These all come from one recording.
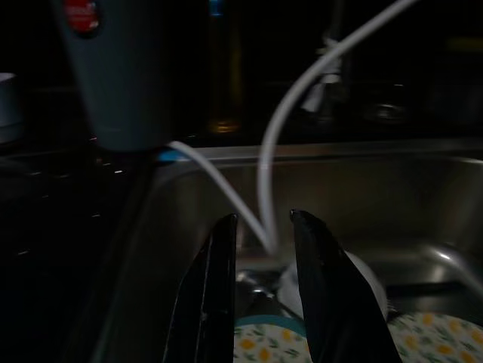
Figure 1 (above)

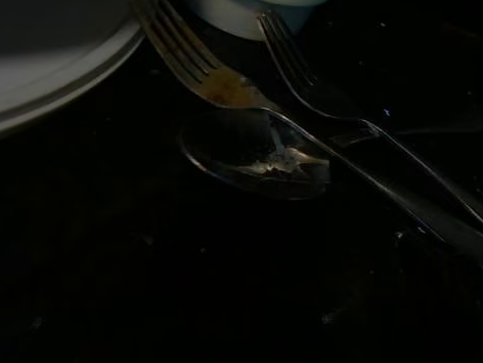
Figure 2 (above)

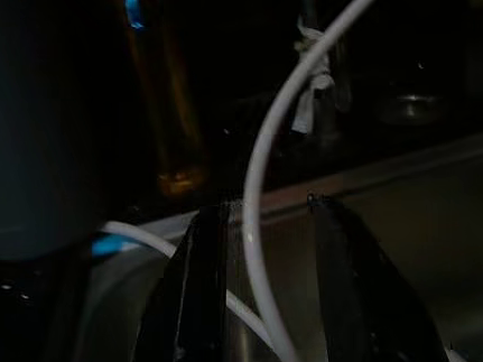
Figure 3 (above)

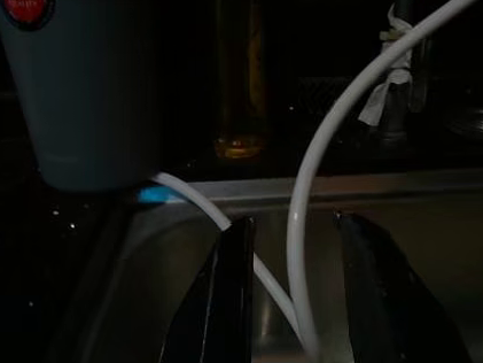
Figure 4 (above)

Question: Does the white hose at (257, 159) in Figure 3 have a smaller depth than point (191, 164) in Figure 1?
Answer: yes

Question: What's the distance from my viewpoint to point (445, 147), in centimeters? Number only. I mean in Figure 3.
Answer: 45.4

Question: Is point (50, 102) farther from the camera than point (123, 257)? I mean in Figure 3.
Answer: no

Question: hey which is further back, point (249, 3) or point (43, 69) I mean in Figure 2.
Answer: point (249, 3)

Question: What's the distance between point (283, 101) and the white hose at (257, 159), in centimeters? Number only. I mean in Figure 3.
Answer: 4.9

